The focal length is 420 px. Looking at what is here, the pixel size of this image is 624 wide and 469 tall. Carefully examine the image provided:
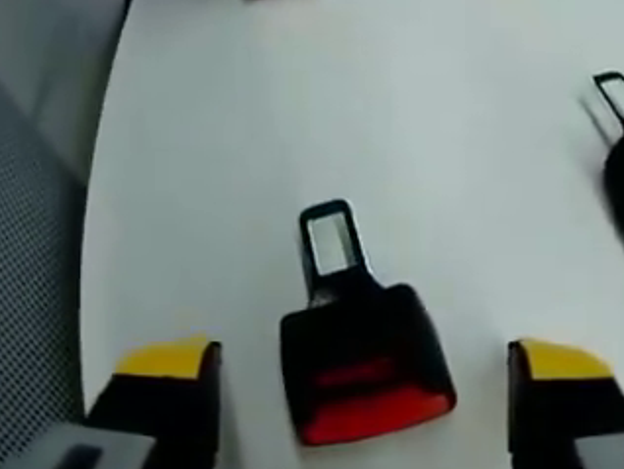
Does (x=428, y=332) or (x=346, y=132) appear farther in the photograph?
(x=346, y=132)

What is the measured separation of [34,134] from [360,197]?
0.209m

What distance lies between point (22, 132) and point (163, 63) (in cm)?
10.7

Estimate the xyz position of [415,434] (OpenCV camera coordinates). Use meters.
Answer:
(0.033, 0.071, 0.128)

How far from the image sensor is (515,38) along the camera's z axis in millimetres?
189

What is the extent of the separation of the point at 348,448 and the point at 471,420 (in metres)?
0.043

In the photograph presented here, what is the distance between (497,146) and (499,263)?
55mm

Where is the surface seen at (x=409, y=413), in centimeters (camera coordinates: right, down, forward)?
(2.7, 5.3, 11.2)

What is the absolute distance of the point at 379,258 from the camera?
0.159 meters

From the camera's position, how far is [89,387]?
0.536 ft

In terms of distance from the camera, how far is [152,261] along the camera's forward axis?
184 millimetres

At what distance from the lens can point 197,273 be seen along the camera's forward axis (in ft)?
0.574

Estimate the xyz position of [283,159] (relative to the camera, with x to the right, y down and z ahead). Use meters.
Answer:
(-0.013, -0.034, 0.190)

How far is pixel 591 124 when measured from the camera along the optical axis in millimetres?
157

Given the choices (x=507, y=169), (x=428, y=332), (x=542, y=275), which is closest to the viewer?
(x=428, y=332)

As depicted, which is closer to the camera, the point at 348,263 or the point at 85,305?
the point at 348,263

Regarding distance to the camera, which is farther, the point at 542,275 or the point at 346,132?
the point at 346,132

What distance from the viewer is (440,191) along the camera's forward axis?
0.538 ft

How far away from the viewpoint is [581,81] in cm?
16.7

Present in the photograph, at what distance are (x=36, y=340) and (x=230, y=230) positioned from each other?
0.114 metres

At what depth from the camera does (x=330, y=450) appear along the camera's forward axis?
13.3 centimetres

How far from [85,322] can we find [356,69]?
7.48 inches

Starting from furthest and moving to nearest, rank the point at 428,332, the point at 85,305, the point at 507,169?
the point at 85,305, the point at 507,169, the point at 428,332
